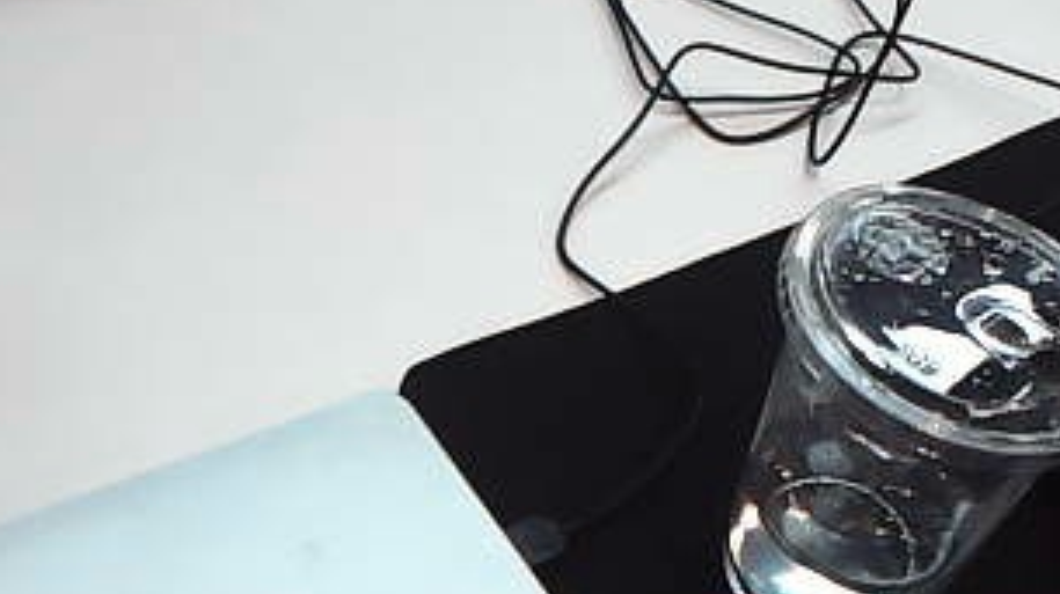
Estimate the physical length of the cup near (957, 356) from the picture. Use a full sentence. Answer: From one end to the other, the cup near (957, 356) is roughly 5.1 in.
